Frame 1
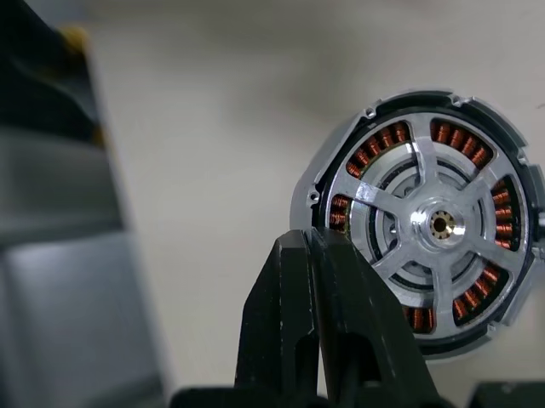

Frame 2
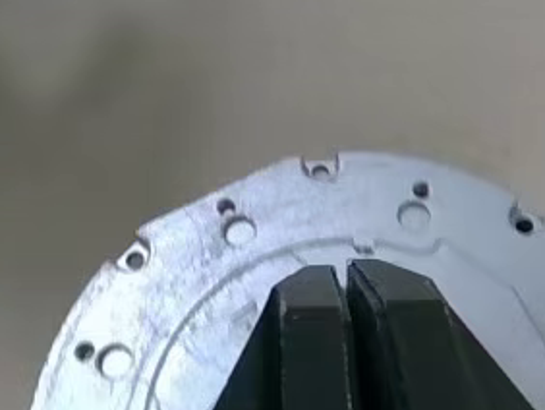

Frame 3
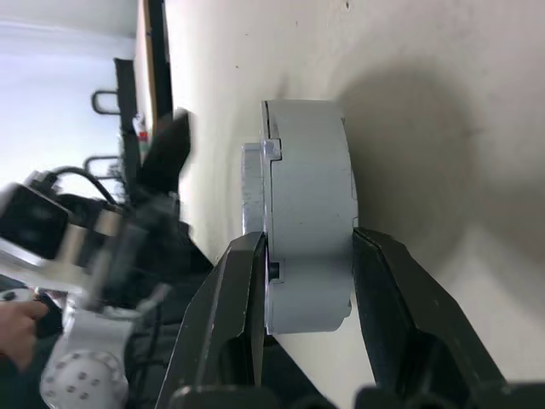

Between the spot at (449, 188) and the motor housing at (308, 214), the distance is 0.045 m.
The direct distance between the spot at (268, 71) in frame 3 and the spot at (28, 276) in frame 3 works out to 0.183 m.
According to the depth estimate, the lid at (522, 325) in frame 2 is 0.103 m from the camera.
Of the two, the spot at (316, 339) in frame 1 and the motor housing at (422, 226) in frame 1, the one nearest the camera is the spot at (316, 339) in frame 1.
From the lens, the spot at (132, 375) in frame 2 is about 0.105 m away.
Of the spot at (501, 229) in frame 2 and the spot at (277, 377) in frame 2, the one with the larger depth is the spot at (501, 229) in frame 2.
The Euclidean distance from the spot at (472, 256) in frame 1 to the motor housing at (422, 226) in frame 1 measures 0.023 m.
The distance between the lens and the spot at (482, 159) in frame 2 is 0.164 m.
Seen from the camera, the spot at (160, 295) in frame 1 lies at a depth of 0.143 m.
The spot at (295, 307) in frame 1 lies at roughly 0.065 m from the camera.
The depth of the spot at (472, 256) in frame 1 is 0.112 m.
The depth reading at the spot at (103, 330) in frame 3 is 0.266 m.
